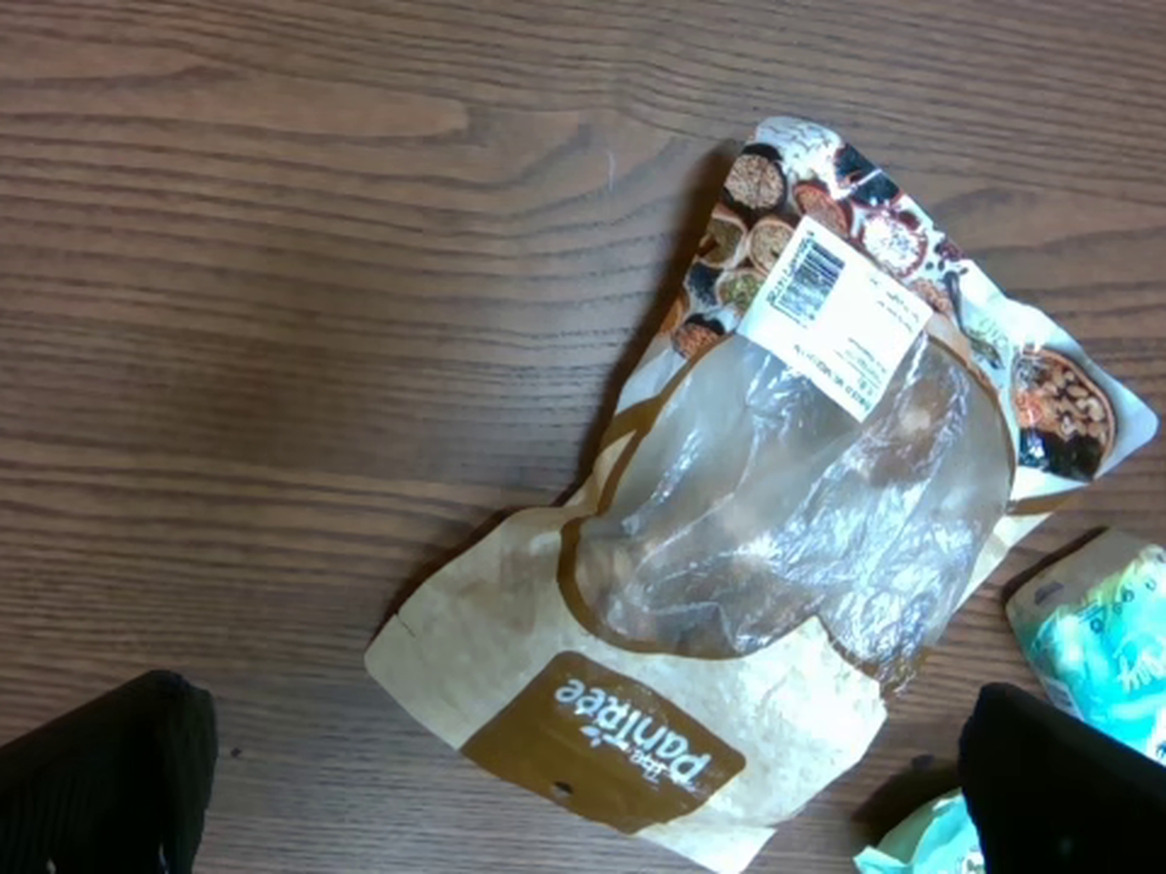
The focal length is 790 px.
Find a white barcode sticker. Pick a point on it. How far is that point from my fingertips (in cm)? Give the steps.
Where the fingertips would meet: at (573, 718), depth: about 9.5 cm
White barcode sticker: at (834, 316), depth: about 22.1 cm
Ahead = object depth - fingertip depth = 22.1 - 9.5 = 12.6 cm
Right of the fingertips: about 7.2 cm
Down from the fingertips: about -6.8 cm
Total distance = sqrt(ahead^2 + right^2 + down^2) = sqrt(12.6^2 + 7.2^2 + (-6.8)^2) = 16.0 cm
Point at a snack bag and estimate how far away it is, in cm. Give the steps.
Position in the image: (657, 647)
Opposite edges: (513, 783), (972, 262)
Apparent size = sqrt((972 - 513)^2 + (783 - 262)^2) = 694 px
True size: about 21.4 cm
Depth = focal length * true size / apparent size = 790 * 21.4 / 694 = 24.4 cm
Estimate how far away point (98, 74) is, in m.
0.24
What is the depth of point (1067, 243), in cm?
27.6
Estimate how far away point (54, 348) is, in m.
0.24
